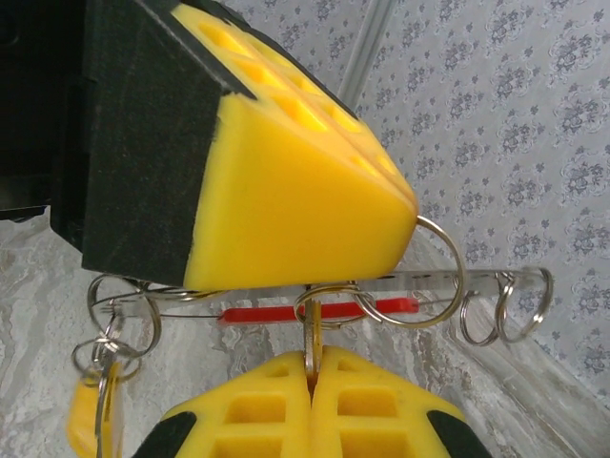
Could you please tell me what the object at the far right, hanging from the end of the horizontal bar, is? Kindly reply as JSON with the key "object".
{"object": "metal rings"}
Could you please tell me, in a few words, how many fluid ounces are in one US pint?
16 US fluid ounces
Estimate the distance between the camera and the spot at 296,376. Report lengths in cm. Reply in plain English.
It's about 7.8 centimeters away.
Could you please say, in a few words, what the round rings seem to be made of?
Shiny, silvery metal
Please tell me the depth of the spot at 464,351 as seen from the camera. Report lengths in cm. Reply in plain English.
The camera is 50.7 centimeters from the spot at 464,351.
I need to know: is the spot at 42,356 nearer the camera than the point at 310,344 is? True or false?
false
Need depth of the spot at 479,246 from the camera. Report lengths in cm. Reply in plain English.
The camera is 65.8 centimeters from the spot at 479,246.
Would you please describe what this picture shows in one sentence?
A close-up view shows yellow and black gripper parts near a horizontal bar with metal rings hanging on it, with a marbled surface and floral-patterned wallpaper behind.
